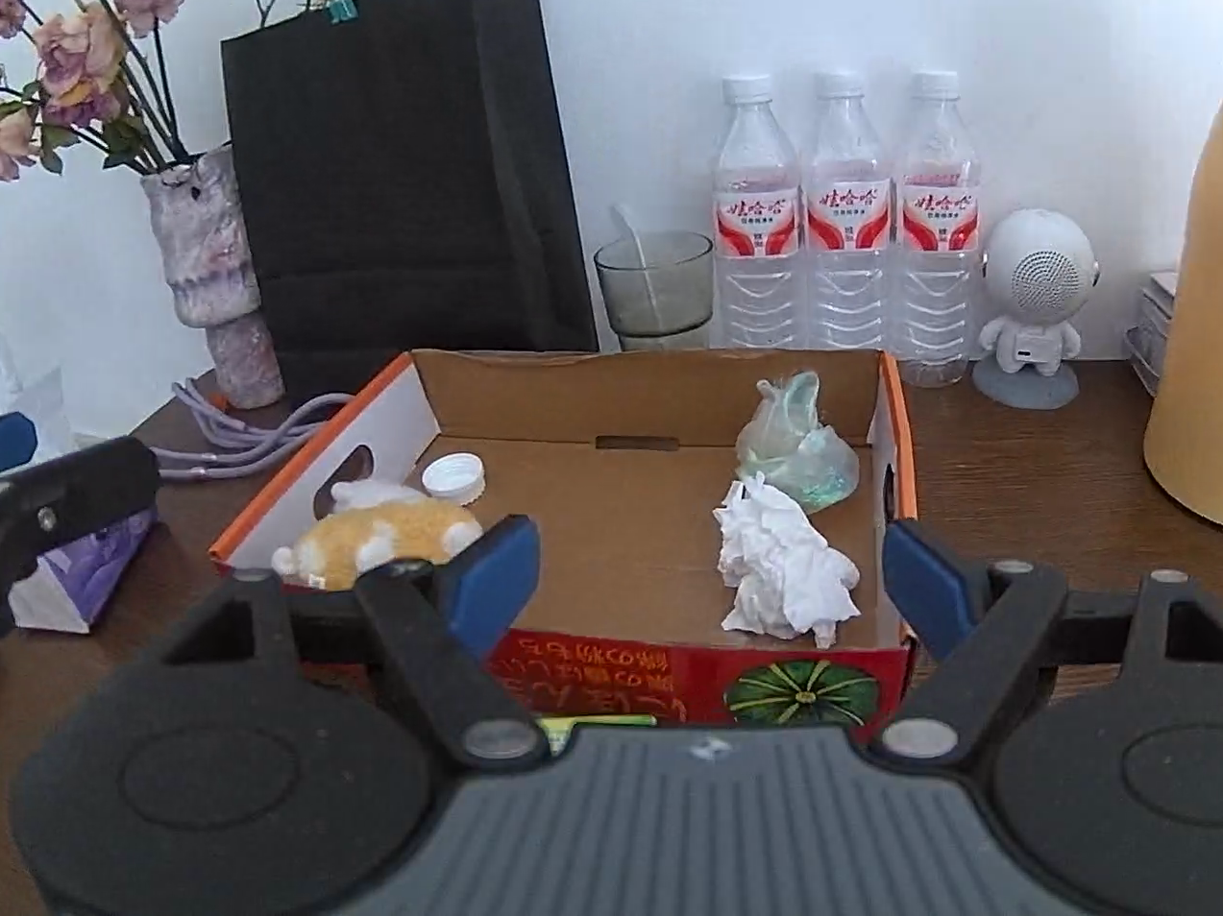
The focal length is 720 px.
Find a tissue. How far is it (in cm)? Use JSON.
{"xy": [794, 584], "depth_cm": 30.9}
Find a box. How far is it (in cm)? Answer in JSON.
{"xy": [617, 454], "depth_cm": 46.7}
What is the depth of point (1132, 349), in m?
0.501
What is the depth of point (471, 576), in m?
0.106
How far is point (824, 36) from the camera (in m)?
0.458
